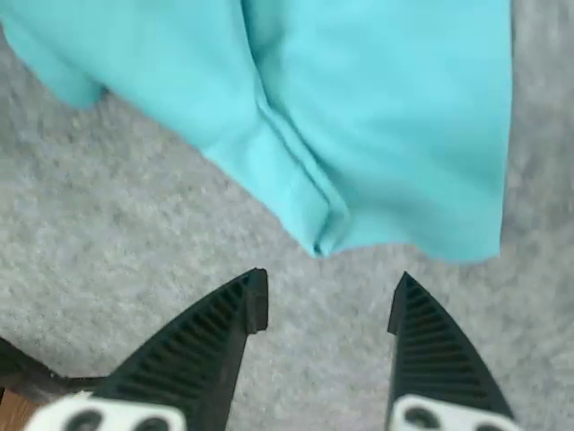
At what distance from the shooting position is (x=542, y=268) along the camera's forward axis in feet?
0.55

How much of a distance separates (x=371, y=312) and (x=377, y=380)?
0.172 ft

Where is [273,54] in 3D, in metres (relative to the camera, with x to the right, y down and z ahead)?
(-0.007, -0.050, 0.127)

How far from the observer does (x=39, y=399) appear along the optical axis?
256mm

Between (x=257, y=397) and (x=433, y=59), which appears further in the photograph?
(x=257, y=397)

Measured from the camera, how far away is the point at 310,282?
182 millimetres

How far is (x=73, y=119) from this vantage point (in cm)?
14.6

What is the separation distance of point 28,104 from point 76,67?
0.134 ft

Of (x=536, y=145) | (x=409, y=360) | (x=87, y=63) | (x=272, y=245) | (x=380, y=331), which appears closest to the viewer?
(x=409, y=360)

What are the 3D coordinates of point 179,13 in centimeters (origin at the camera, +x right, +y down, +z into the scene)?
(-3.1, -5.4, 10.9)

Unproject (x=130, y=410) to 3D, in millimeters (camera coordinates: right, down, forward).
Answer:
(-29, 35, 72)

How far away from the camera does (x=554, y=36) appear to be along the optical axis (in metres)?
0.12

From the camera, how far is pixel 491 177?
0.468 ft

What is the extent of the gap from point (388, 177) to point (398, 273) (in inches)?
2.02

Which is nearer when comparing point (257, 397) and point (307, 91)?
point (307, 91)

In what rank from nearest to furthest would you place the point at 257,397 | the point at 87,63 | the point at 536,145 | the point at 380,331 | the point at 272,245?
the point at 87,63 < the point at 536,145 < the point at 272,245 < the point at 380,331 < the point at 257,397

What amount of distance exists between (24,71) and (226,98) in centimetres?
7.4

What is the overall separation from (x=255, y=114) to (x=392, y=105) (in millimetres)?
45

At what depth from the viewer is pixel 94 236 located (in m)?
0.18

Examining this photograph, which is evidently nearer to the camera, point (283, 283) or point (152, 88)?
point (152, 88)

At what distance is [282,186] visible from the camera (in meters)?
0.14

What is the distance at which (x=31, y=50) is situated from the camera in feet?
0.38

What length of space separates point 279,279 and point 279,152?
67mm
